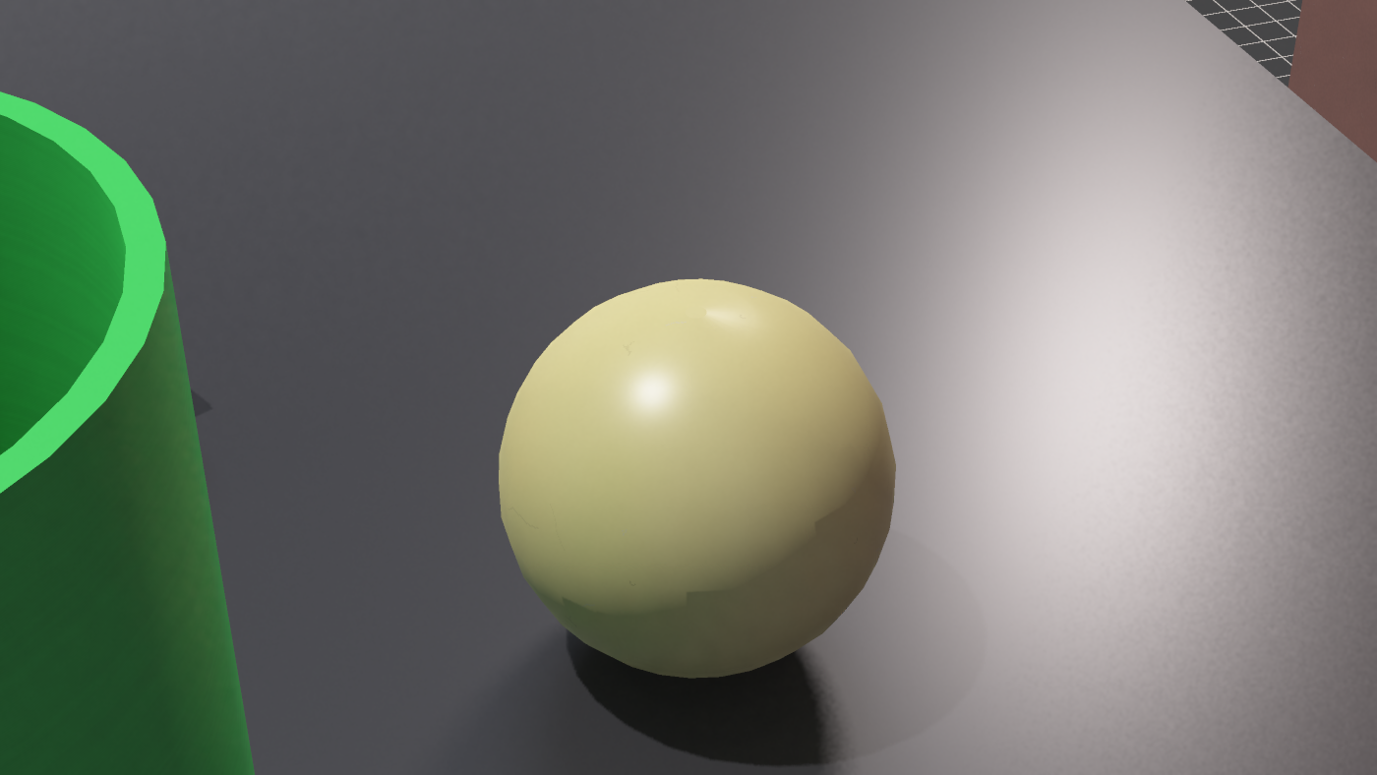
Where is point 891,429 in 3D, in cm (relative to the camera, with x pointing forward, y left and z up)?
(31.0, -2.8, -0.6)

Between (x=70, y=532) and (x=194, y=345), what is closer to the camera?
(x=70, y=532)

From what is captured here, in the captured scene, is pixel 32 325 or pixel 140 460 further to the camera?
pixel 32 325

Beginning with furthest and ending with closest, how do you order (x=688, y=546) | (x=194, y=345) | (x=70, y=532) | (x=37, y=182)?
(x=194, y=345), (x=688, y=546), (x=37, y=182), (x=70, y=532)

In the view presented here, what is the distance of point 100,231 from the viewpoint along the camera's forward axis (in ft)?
0.606

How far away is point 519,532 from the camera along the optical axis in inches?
9.97

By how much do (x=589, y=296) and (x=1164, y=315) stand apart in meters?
0.085

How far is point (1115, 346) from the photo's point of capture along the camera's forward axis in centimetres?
32.6

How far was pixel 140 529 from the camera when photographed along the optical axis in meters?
0.164

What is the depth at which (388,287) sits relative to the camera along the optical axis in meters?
0.340

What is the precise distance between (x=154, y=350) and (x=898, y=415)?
0.163 meters

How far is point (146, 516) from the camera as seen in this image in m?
0.165

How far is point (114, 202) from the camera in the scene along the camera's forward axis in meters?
0.177

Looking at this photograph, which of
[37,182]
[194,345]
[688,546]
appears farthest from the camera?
[194,345]

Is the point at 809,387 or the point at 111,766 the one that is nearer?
the point at 111,766

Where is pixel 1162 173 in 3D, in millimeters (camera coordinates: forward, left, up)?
(366, -77, 35)

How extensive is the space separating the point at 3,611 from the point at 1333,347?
0.735 ft

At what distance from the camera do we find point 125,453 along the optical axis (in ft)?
0.525

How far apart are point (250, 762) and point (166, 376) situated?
49mm

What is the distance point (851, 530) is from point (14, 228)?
9.7cm

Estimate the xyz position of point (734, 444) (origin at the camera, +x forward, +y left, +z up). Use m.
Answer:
(0.241, -0.005, -0.006)

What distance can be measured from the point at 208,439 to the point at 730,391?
0.097 m

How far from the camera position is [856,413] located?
0.821 feet
